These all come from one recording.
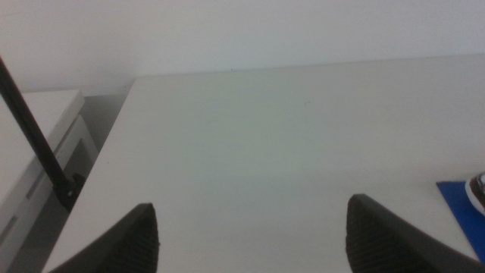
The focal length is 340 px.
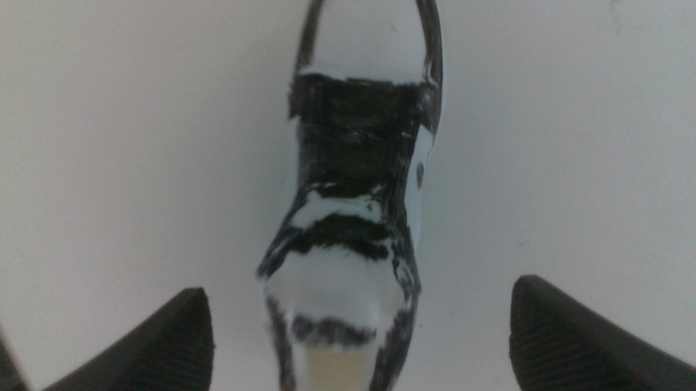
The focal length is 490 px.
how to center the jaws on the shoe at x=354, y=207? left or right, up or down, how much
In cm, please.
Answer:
0.2 cm to the left, 1.6 cm up
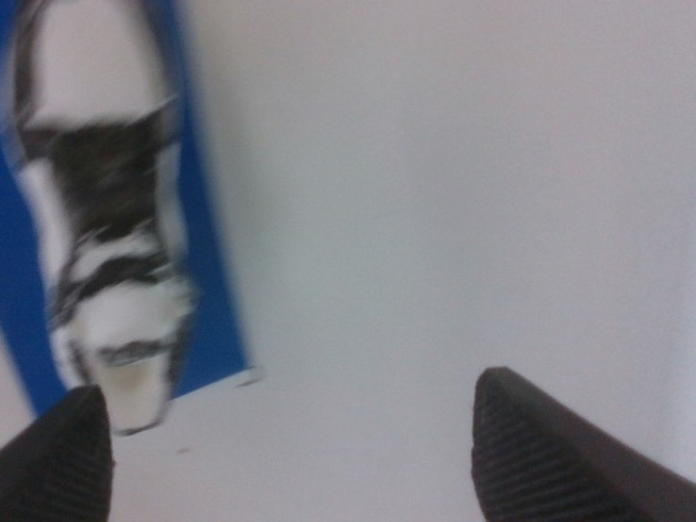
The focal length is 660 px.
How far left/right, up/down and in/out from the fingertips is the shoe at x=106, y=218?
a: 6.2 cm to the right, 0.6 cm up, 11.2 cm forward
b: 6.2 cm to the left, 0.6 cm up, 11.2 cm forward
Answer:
b
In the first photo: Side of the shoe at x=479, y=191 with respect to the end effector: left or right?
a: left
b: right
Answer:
b
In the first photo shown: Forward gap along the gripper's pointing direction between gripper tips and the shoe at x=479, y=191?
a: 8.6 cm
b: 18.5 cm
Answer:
b
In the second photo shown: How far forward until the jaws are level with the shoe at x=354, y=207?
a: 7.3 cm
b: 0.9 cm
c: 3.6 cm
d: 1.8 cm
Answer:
c
